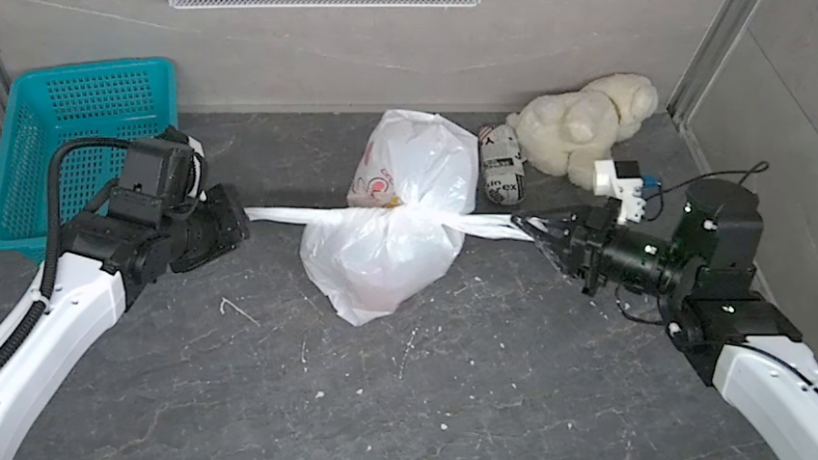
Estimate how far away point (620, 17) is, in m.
1.12
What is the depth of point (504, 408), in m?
0.90
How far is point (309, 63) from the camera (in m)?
1.21
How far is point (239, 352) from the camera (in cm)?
94.4
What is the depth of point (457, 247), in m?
0.78
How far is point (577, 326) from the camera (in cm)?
97.5
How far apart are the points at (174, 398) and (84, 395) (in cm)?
11.8
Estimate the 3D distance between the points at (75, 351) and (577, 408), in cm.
65.4
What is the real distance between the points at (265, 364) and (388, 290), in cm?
23.5
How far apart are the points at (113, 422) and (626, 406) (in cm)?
65.5
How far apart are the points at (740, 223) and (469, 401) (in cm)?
42.9
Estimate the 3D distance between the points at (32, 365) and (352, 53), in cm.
81.5
